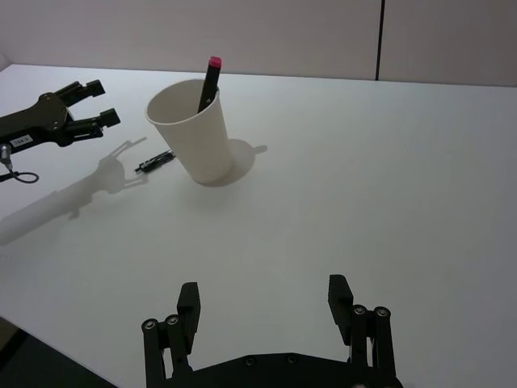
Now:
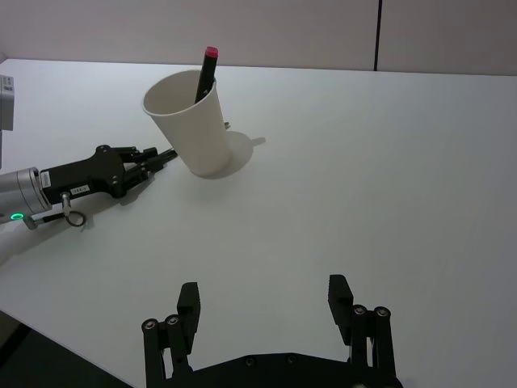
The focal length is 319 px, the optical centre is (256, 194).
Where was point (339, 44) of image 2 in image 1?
[341, 54]
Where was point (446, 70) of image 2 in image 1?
[446, 80]
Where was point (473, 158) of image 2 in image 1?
[474, 169]
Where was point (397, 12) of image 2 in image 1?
[399, 23]
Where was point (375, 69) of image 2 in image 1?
[376, 78]
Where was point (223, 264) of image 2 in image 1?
[225, 273]
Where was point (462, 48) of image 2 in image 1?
[462, 59]
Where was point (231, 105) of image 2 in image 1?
[233, 113]
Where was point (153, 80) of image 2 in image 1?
[156, 88]
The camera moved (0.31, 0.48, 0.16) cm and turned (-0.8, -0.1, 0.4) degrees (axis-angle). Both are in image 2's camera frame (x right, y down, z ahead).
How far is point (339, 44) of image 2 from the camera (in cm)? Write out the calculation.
In image 1: (341, 54)
Lens distortion: small
Without the rotation = (341, 54) rotated by (0.8, 0.1, -0.4) degrees = (341, 48)
Parallax in y = 48 - 44 = 4 px, too small to triangulate
Estimated depth ≈ 48.7 cm
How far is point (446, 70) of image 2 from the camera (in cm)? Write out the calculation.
In image 1: (446, 80)
Lens distortion: small
Without the rotation = (446, 80) rotated by (0.8, 0.1, -0.4) degrees = (447, 73)
Parallax in y = 73 - 70 = 3 px, too small to triangulate
Estimated depth ≈ 45.3 cm
